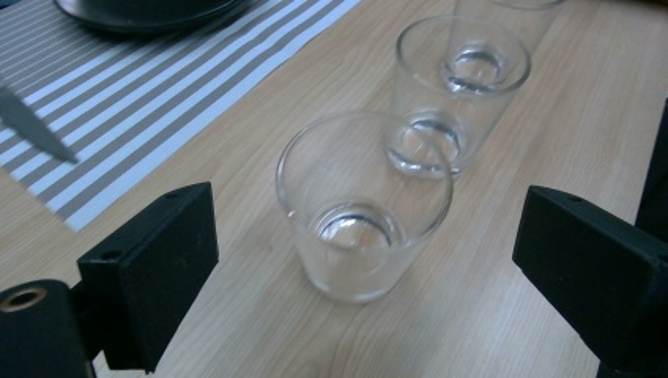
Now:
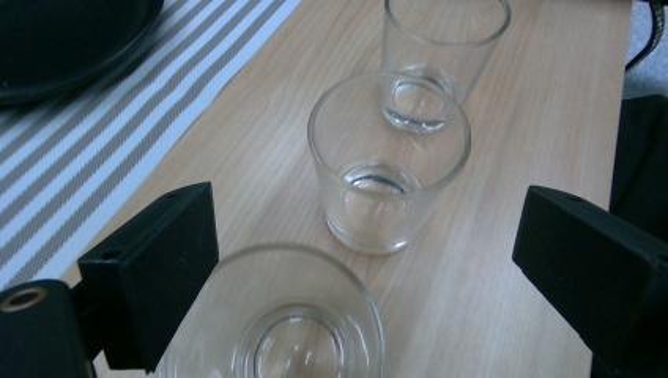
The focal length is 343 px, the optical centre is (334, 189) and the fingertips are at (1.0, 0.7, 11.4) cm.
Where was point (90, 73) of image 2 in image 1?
[198, 17]
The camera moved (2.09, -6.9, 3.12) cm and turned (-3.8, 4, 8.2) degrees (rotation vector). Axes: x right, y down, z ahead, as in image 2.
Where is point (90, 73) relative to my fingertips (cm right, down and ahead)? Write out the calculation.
Match in image 1: (198, 17)
Lens distortion: small
With the camera's turn undone = (198, 17) rotated by (3.8, -4, -8.2) degrees = (137, 6)
Parallax in y = 6 - 73 = -67 px
Pixels from centre = 6 - 189 = -183 px
Depth = (focal length · move down - pixels from centre · move ahead) / parallax = (343 · (-6.9) - (-183) · 3.12) / (-67) = (-2366.7 - (-570.96)) / (-67) = -1795.74 / (-67) = 26.8 cm
Right of the camera ≈ -19.2 cm
Down from the camera ≈ -9.2 cm
Offset = (right, down, depth) - fingertips = (-19.2, -9.2, 26.8) - (1.0, 0.7, 11.4) = (-20.2, -9.9, 15.4) cm
Is that point where the fingertips would close? no
